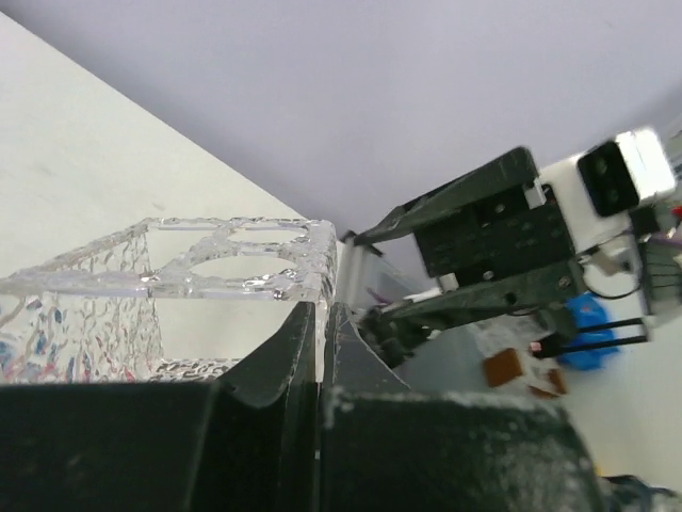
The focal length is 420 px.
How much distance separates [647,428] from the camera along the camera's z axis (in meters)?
1.98

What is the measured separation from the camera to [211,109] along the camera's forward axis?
2.407ft

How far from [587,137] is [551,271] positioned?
22.76 inches

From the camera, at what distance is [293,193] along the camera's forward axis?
0.83m

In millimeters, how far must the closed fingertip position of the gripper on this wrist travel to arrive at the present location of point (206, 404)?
115

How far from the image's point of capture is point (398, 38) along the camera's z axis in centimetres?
63.2

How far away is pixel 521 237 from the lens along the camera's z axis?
269mm

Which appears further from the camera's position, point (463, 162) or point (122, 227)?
point (463, 162)

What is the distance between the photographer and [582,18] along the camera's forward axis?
0.60 metres

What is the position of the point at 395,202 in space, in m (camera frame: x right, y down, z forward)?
(0.111, -0.114, 0.817)

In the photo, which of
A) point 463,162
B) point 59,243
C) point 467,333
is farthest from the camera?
point 467,333

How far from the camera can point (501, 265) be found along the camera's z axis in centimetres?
27.9

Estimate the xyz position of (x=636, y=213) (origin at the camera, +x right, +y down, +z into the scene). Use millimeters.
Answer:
(168, -26, 234)

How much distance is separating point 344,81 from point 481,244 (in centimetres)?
49.2

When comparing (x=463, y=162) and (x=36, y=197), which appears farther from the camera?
(x=463, y=162)

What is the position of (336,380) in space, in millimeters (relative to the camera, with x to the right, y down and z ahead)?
(0, 22, 78)

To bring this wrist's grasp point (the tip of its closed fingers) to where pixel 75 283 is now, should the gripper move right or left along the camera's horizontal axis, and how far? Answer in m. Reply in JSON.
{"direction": "left", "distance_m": 0.074}

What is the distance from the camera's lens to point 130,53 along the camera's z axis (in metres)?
0.69

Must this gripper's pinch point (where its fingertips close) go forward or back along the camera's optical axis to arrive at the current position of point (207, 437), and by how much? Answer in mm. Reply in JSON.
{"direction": "back", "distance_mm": 114}

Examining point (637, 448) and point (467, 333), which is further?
point (637, 448)

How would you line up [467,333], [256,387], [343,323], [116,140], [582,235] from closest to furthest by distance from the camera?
[256,387]
[343,323]
[582,235]
[116,140]
[467,333]

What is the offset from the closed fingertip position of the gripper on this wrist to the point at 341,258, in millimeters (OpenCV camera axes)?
(10, -21, 664)

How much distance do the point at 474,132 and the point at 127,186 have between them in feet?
1.84

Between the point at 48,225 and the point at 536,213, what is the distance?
520 mm

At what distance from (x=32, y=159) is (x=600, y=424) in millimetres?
2596

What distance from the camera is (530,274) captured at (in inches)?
10.08

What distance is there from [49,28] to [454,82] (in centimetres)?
66.4
